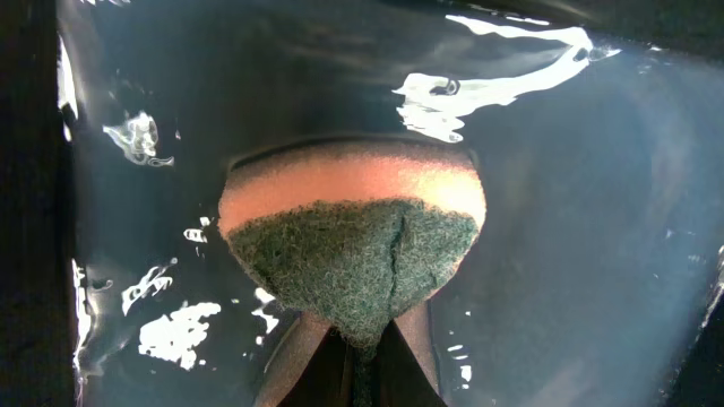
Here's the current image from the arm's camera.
pixel (411, 44) camera depth - 0.08 meters.
pixel (68, 159) camera depth - 0.09 meters.
pixel (518, 196) camera depth - 0.09 meters.
pixel (51, 16) camera depth - 0.08 meters.
